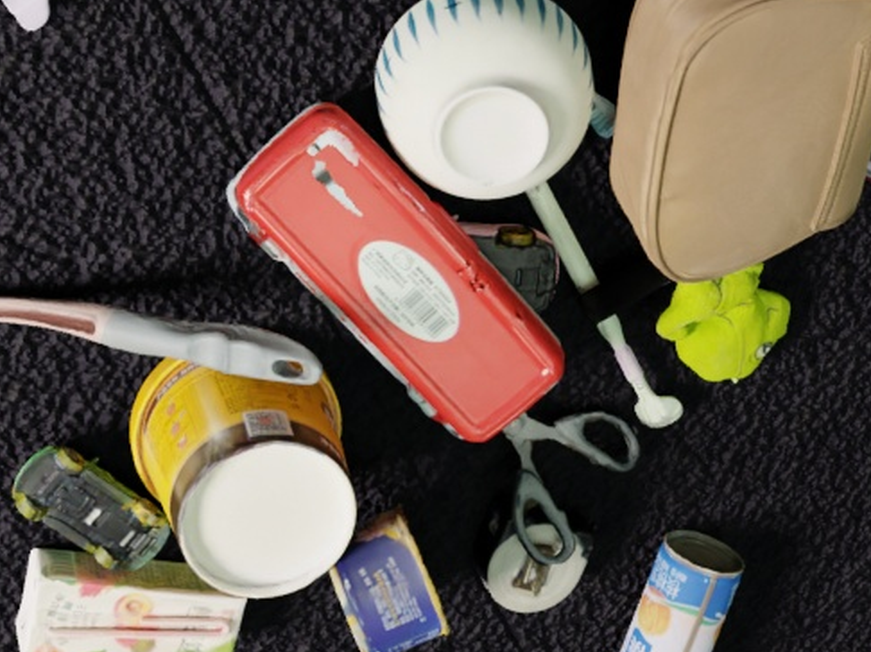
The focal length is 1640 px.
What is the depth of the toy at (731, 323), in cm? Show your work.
Edge pixels: (670, 343), (760, 265)
Actual span ≈ 7.0 cm
Span in pixels = √((760 - 670)² + (343 - 265)²) = 119 px
Distance from the camera = focal length × actual span / span in pixels = 1640 × 7.0 / 119 = 96.5 cm
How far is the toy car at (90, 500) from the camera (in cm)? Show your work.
Edge pixels: (21, 465), (158, 553)
Actual span ≈ 9.1 cm
Span in pixels = √((158 - 21)² + (553 - 465)²) = 163 px
Distance from the camera = focal length × actual span / span in pixels = 1640 × 9.1 / 163 = 91.6 cm
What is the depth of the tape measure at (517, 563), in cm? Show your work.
Edge pixels: (543, 509), (498, 606)
Actual span ≈ 6.5 cm
Span in pixels = √((543 - 498)² + (606 - 509)²) = 107 px
Distance from the camera = focal length × actual span / span in pixels = 1640 × 6.5 / 107 = 99.6 cm
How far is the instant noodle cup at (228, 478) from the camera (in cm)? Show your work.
Edge pixels: (242, 377), (242, 597)
Actual span ≈ 11.9 cm
Span in pixels = 597 - 377 = 220 px
Distance from the camera = focal length × actual span / span in pixels = 1640 × 11.9 / 220 = 88.7 cm
